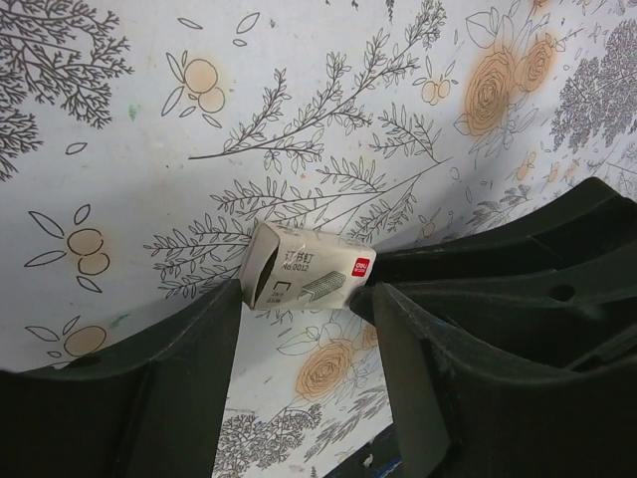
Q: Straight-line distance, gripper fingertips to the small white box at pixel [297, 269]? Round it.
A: 0.01 m
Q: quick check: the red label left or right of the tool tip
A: Right
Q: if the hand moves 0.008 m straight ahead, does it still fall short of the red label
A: Yes
